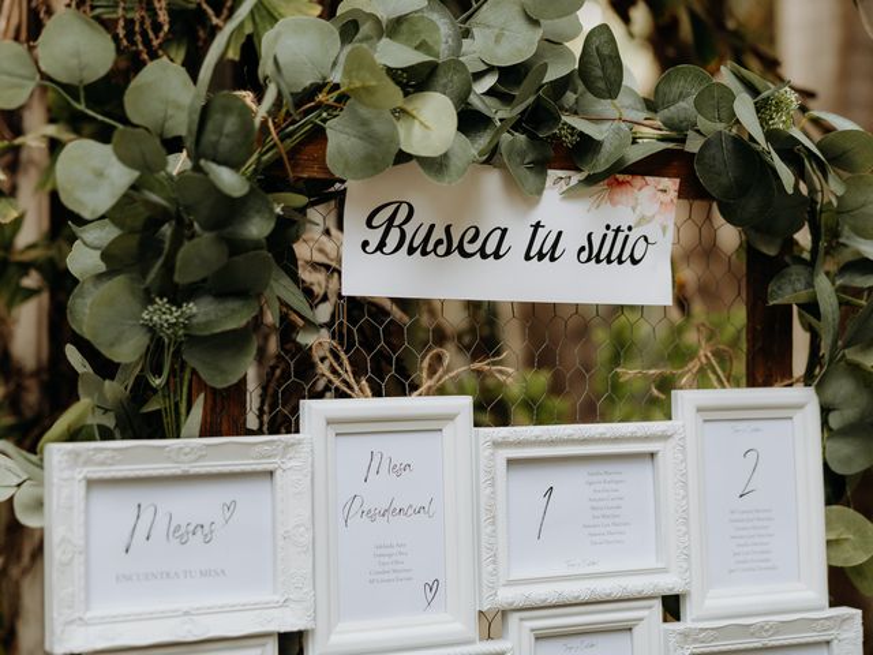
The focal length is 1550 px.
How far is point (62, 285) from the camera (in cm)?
158.8
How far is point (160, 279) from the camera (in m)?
1.170
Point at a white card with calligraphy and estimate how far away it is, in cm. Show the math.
Location: (509, 238)
Opposite edges: (345, 235), (670, 240)
Size in pixels = sqrt((670 - 345)^2 + (240 - 235)^2) = 325 px
True size ≈ 27.2 cm
Distance from the camera = focal length * true size / size in pixels = 1550 * 27.2 / 325 = 129.7 cm
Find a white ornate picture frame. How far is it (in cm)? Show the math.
Location: (755, 502)
Opposite edges: (749, 390), (757, 606)
Size in pixels = sqrt((757 - 749)^2 + (606 - 390)^2) = 216 px
True size ≈ 18.9 cm
Distance from the camera = focal length * true size / size in pixels = 1550 * 18.9 / 216 = 135.6 cm
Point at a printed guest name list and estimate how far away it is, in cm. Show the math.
Location: (390, 526)
Opposite edges: (390, 433), (390, 617)
Size in pixels = 617 - 433 = 184 px
True size ≈ 14.9 cm
Distance from the camera = focal length * true size / size in pixels = 1550 * 14.9 / 184 = 125.5 cm
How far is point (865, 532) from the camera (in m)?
1.381
